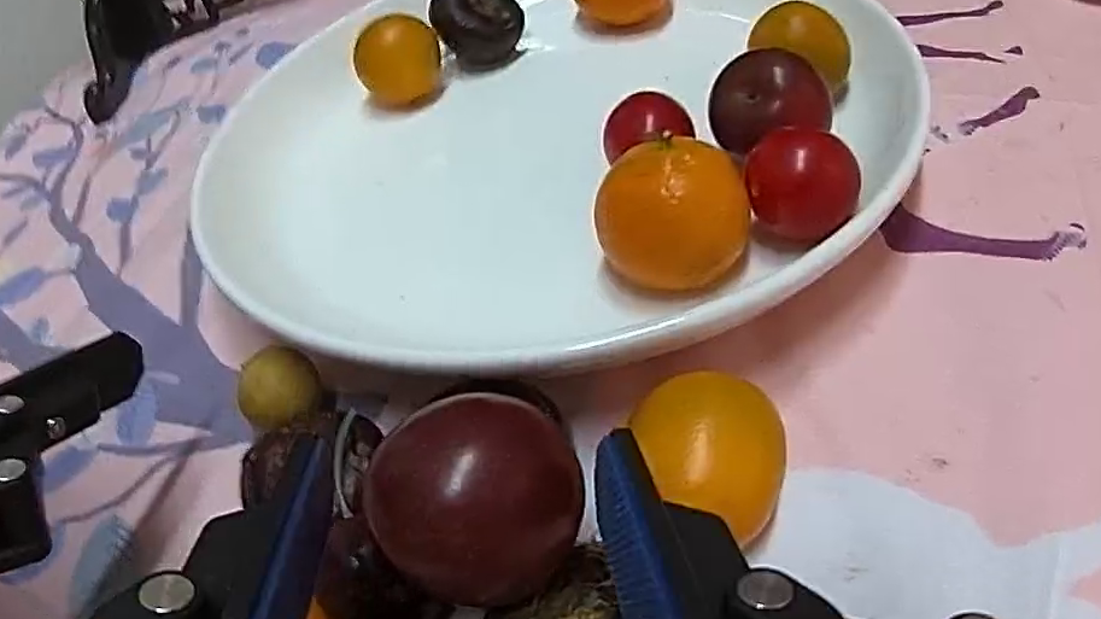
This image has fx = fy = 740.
Query: width of the brown round fruit at [476, 496]? Tell me briefly.
Result: 3.8 centimetres or so.
Query: What's the range from the camera to the brown round fruit at [476, 496]? Tell me briefly.
Result: Estimated at 12.0 centimetres.
Query: If I'm looking through this camera, how far away is the pink patterned cloth? Answer in a sentence.
Result: The pink patterned cloth sits about 14.0 centimetres away.
